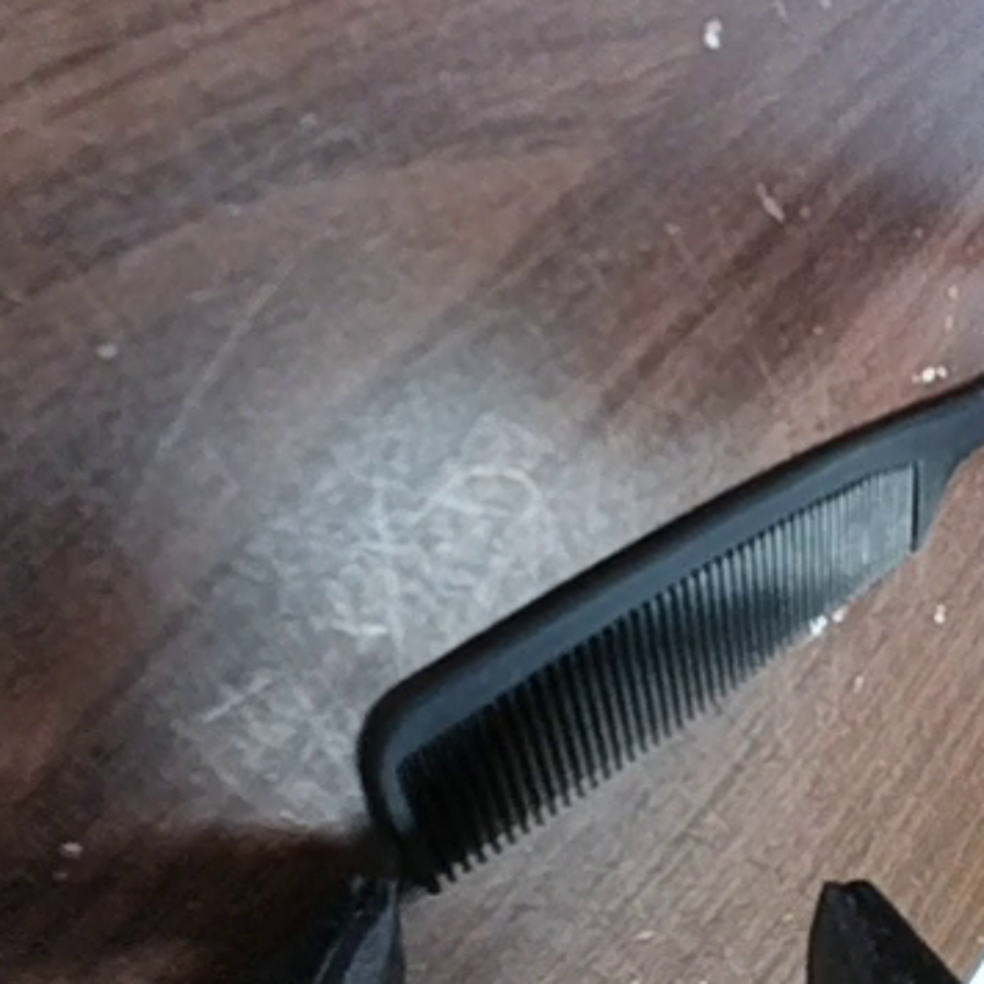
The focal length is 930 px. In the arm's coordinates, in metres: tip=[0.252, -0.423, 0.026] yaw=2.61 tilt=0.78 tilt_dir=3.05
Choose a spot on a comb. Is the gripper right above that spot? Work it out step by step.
Comb: pixel (537, 708)
Where the gripper would land: (503, 860)
Gap right in the image: about 0.005 m
Gap up in the image: about 0.021 m
Image right, in the arm's axes = (cos(yaw), sin(yaw)) = (cos(2.61), sin(2.61)) = (-0.862, 0.507)
Image up, in the arm's axes = (-sin(yaw), cos(yaw)) = (-0.507, -0.862)
Move = gap right * image right + gap up * image up = 0.005 * (-0.862, 0.507) + 0.021 * (-0.507, -0.862) = (-0.015, -0.016) m
Target = tip + move = (0.252, -0.423) + (-0.015, -0.016) = (0.237, -0.439) m
Length of the move = sqrt((-0.015)^2 + (-0.016)^2) = 0.022 m
Lined up (within 0.02 m)? 0.022 >= 0.02, so no
